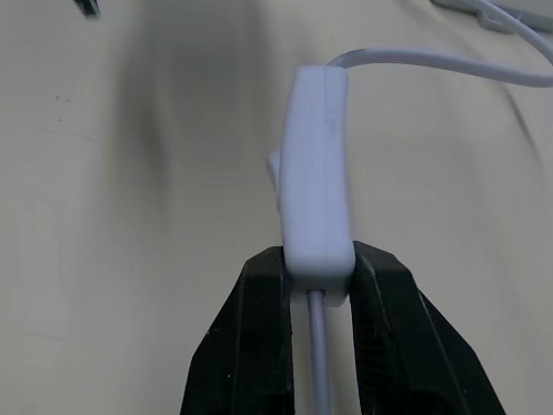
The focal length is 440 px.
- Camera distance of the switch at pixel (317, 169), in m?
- Maybe 0.097 m.
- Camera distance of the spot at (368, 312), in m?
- Maybe 0.073 m.
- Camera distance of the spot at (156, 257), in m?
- Maybe 0.153 m.
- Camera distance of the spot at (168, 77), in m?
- Maybe 0.195 m.
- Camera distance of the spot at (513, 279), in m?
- Maybe 0.182 m.
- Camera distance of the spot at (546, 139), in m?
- Maybe 0.229 m.
